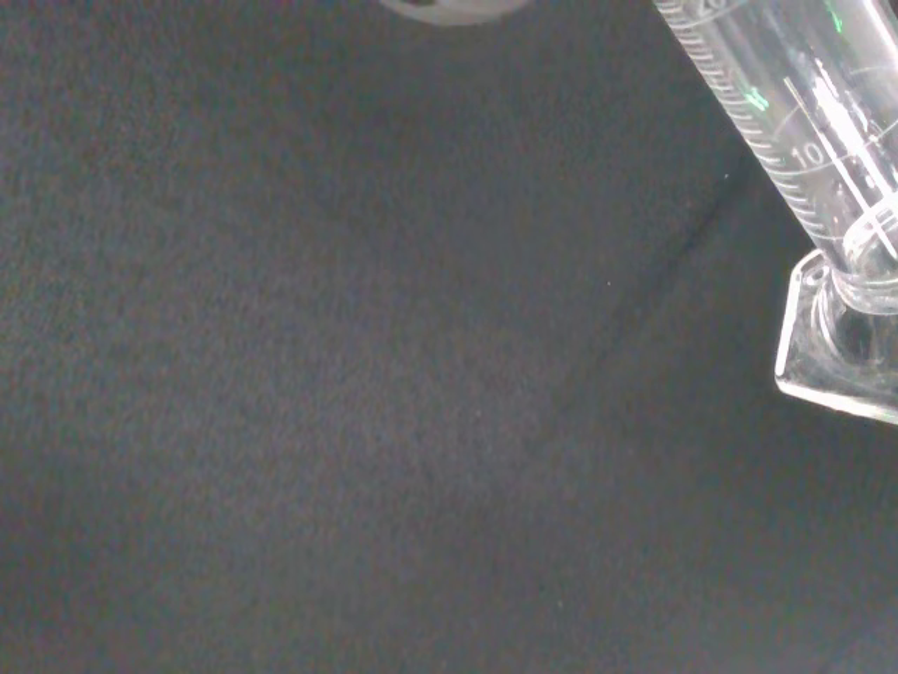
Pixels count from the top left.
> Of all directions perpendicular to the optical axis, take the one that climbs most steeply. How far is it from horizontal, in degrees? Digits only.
28
